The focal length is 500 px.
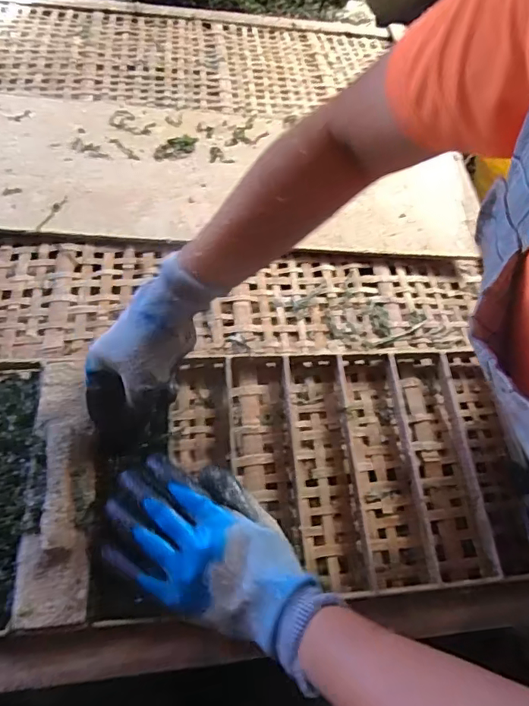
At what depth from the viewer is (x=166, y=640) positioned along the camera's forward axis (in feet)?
1.415

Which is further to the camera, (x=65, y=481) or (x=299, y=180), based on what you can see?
(x=65, y=481)

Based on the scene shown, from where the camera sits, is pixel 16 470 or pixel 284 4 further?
pixel 284 4

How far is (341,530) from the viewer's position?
1.611 ft

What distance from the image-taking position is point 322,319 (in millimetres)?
584

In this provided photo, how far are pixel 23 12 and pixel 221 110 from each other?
0.397 metres

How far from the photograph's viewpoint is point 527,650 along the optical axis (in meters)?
0.505

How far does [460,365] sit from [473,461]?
4.58 inches

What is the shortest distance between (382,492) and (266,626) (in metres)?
0.177

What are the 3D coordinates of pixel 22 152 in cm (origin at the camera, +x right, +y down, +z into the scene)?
(-31.0, -26.3, 63.2)

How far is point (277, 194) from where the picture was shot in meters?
0.381

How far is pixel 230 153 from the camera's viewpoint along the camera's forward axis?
67.4cm

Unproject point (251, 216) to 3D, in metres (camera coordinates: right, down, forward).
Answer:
(-0.010, -0.111, 0.387)

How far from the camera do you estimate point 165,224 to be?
1.999ft

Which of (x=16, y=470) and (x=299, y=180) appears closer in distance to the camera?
(x=299, y=180)

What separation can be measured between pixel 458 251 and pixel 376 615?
429mm

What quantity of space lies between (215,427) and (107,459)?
107 millimetres

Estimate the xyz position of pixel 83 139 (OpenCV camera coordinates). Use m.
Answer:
(-0.239, -0.289, 0.650)

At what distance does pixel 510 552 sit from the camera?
49.6 centimetres

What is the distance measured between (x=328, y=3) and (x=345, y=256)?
734mm

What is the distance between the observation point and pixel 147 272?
0.593m

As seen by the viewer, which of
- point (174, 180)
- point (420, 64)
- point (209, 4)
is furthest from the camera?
point (209, 4)

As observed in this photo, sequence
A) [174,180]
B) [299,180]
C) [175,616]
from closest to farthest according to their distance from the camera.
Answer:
[299,180] < [175,616] < [174,180]
